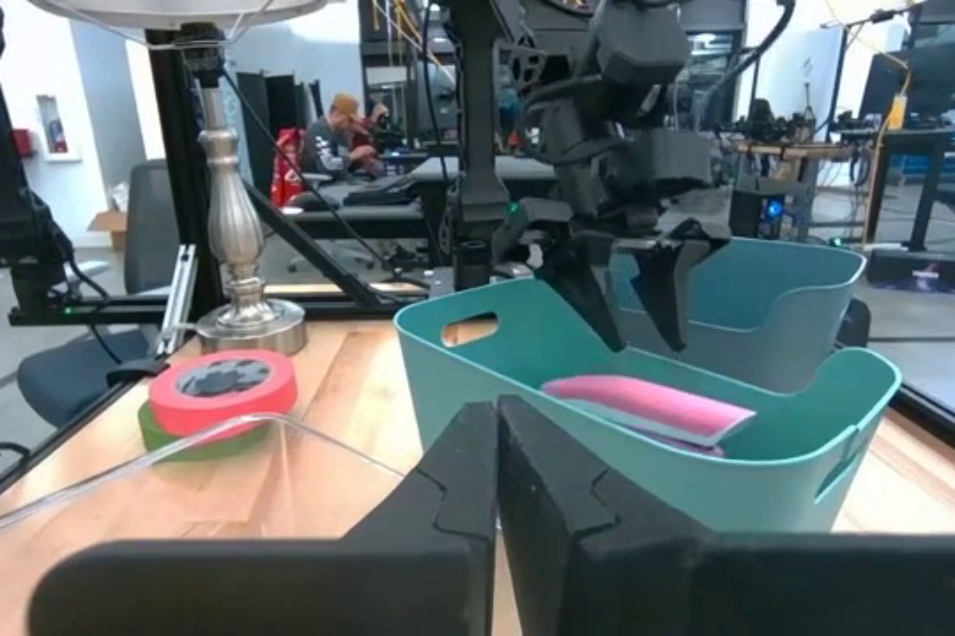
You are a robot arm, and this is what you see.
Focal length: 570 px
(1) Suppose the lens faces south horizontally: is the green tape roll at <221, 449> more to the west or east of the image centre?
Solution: east
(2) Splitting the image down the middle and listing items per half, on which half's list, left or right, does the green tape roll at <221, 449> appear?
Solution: left
